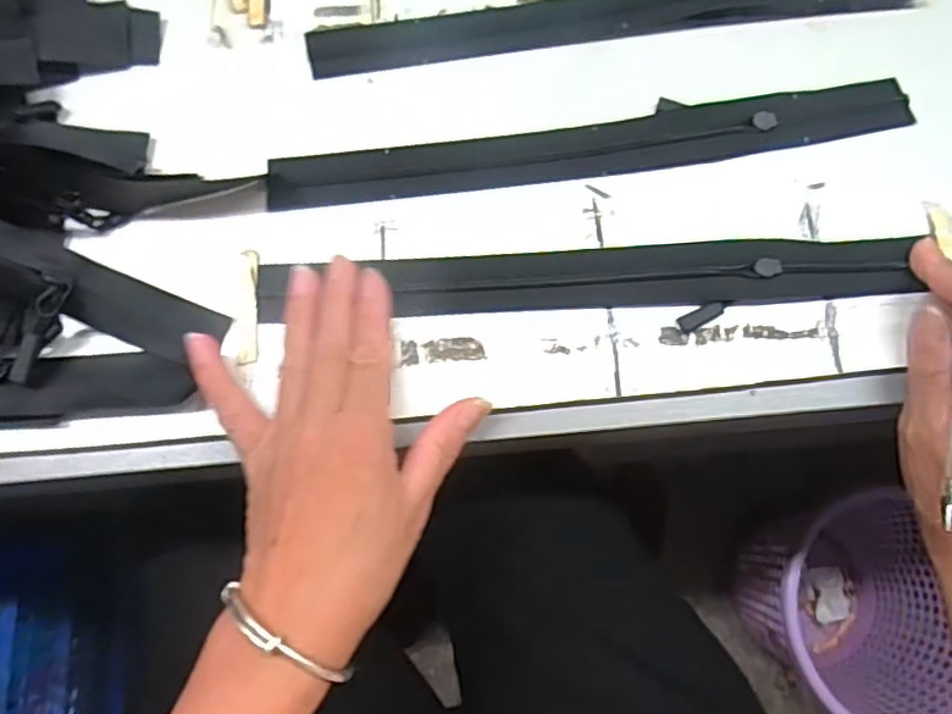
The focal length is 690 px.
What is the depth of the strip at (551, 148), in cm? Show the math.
Edges: (269, 189), (911, 107)
Actual span ≈ 35.0 cm
Span in the image = √((911 - 269)² + (189 - 107)²) = 647 px
Depth = focal length · actual span / span in the image = 690 · 35.0 / 647 = 37.3 cm
